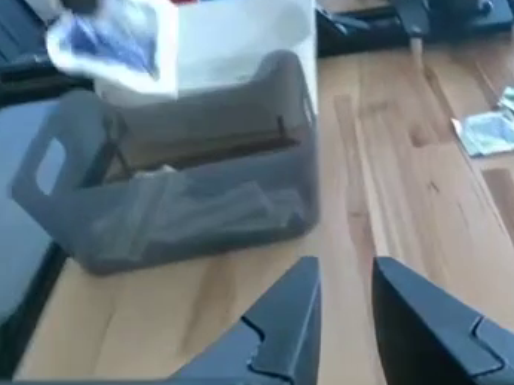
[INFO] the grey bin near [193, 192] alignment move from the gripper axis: 8.0 cm to the left, then 4.8 cm down
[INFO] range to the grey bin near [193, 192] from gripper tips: 20.7 cm
